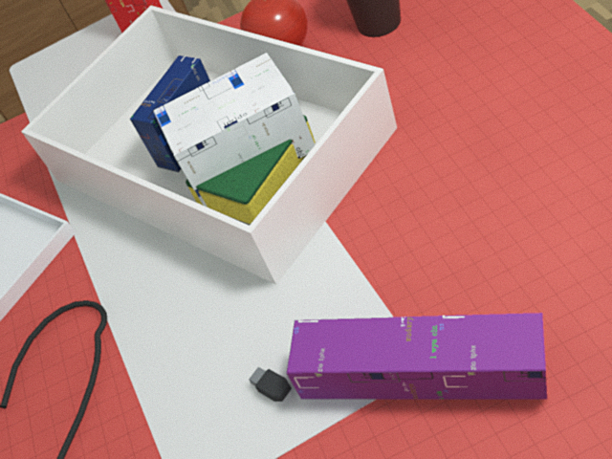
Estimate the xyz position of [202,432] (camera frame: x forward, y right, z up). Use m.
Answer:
(0.641, -0.081, -0.158)

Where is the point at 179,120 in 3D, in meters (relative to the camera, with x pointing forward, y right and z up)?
(0.746, -0.115, 0.098)

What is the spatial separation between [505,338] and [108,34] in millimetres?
658

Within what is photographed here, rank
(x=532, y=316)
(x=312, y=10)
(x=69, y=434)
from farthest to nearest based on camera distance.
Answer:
(x=312, y=10)
(x=69, y=434)
(x=532, y=316)

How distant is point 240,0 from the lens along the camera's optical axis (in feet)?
7.569

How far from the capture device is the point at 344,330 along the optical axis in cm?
61.2

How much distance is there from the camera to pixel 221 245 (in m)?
0.717

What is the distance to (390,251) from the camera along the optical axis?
0.703 metres

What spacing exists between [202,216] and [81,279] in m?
0.160

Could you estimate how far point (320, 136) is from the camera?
80.4cm

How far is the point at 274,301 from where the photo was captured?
0.700 metres

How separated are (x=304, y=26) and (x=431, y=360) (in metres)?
0.432

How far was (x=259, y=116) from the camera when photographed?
727mm

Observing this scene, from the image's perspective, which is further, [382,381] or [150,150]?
[150,150]

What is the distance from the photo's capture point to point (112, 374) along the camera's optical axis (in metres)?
0.698

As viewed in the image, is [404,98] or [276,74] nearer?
[276,74]

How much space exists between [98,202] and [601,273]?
0.483m
